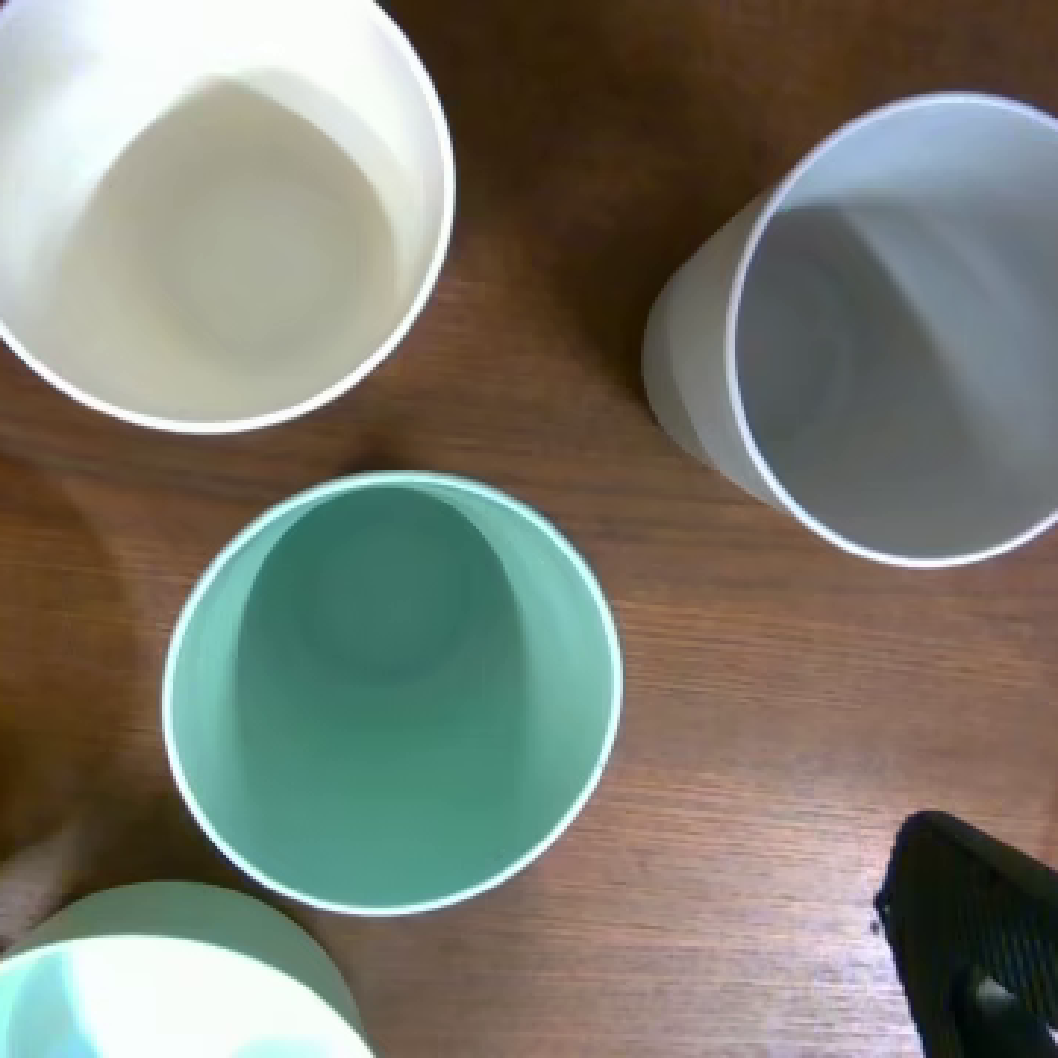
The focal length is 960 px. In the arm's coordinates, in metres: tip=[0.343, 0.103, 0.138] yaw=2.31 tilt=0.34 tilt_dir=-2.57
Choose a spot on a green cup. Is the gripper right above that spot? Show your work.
Green cup: pixel (395, 665)
Going straight down, the gripper lands at: (402, 597)
Error right in the picture ≈ -0.001 m
Error up in the picture ≈ -0.018 m
Picture right, in the arm's axes = (cos(yaw), sin(yaw)) = (cos(2.31), sin(2.31)) = (-0.674, 0.739)
Picture up, in the arm's axes = (-sin(yaw), cos(yaw)) = (-0.739, -0.674)
Move = error right × picture right + error up × picture up = -0.001 × (-0.674, 0.739) + (-0.018) × (-0.739, -0.674) = (0.014, 0.011) m
Target = tip + move = (0.343, 0.103) + (0.014, 0.011) = (0.357, 0.114) m
Length of the move = √(0.014² + 0.011²) = 0.018 m
Lined up (within 0.02 m)? 0.018 < 0.02, so yes
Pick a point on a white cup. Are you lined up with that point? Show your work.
White cup: pixel (903, 327)
Going straight down, the gripper lands at: (402, 597)
Error right in the picture ≈ 0.117 m
Error up in the picture ≈ 0.067 m
Picture right, in the arm's axes = (cos(yaw), sin(yaw)) = (cos(2.31), sin(2.31)) = (-0.674, 0.739)
Picture up, in the arm's axes = (-sin(yaw), cos(yaw)) = (-0.739, -0.674)
Move = error right × picture right + error up × picture up = 0.117 × (-0.674, 0.739) + 0.067 × (-0.739, -0.674) = (-0.128, 0.041) m
Target = tip + move = (0.343, 0.103) + (-0.128, 0.041) = (0.215, 0.144) m
Length of the move = √((-0.128)² + 0.041²) = 0.134 m
Lined up (within 0.02 m)? 0.134 ≥ 0.02, so no
